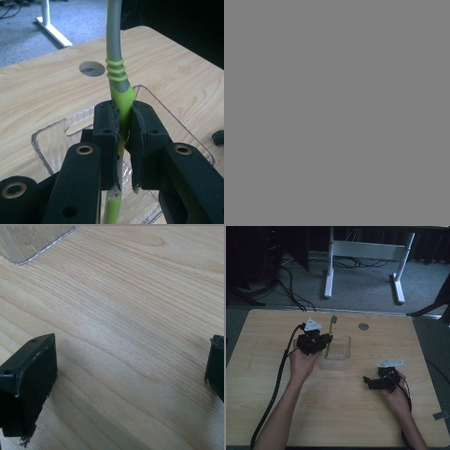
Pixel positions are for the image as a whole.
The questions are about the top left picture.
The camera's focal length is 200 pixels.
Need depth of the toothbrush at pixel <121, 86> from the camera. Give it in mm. About 97 mm.
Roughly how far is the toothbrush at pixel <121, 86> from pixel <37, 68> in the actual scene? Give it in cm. The distance is about 30.8 cm.
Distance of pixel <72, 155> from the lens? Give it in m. Looks like 0.070 m.
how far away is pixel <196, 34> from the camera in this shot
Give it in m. Somewhere near 1.153 m.
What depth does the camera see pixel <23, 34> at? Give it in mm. Approximately 1511 mm.
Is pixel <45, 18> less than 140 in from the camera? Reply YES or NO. YES.
